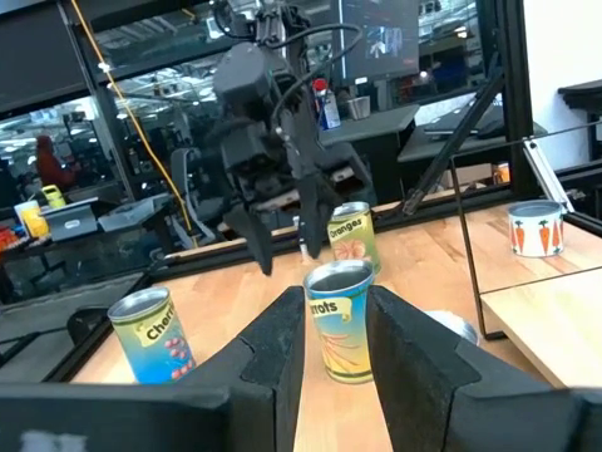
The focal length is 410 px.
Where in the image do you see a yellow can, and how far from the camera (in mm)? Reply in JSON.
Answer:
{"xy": [340, 319], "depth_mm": 347}

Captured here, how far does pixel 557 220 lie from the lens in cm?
51.2

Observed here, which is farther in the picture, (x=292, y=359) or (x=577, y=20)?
(x=577, y=20)

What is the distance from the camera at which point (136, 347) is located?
1.396 feet

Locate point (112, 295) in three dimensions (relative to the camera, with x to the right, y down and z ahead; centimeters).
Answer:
(-149.9, 55.4, 318.7)

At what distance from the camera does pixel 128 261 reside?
3454mm

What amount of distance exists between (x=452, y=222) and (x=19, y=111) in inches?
143.22

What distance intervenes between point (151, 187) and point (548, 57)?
3.258 m

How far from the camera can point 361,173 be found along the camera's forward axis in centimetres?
41.3

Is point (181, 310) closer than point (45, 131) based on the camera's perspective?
Yes

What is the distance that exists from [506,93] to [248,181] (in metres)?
0.520

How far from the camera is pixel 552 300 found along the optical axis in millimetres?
356

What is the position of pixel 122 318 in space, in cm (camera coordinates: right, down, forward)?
(-18.6, 9.6, 41.7)

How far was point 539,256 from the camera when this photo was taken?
0.531 metres

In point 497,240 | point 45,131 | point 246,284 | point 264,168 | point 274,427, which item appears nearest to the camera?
point 274,427

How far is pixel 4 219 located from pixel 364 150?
3.552 m

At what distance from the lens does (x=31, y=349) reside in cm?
267.9

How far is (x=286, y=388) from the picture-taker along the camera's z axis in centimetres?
6.6
